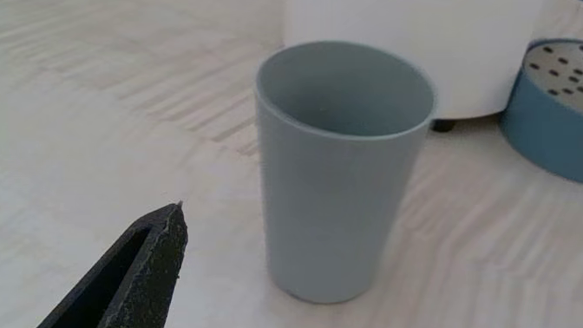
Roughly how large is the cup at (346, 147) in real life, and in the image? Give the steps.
True size ≈ 13.0 cm
Edges: (346, 42), (346, 300)
Apparent size = 300 - 42 = 258 px
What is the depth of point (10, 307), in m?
0.28
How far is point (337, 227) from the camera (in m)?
0.26
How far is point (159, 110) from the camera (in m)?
0.41
